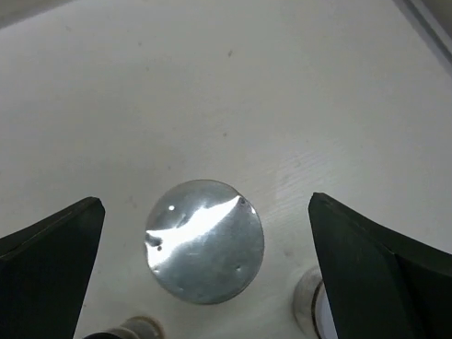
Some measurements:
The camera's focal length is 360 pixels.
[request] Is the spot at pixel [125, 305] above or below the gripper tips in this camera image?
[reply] below
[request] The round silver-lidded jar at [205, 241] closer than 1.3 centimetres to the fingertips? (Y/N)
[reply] N
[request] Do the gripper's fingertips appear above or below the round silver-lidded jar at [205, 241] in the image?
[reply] above
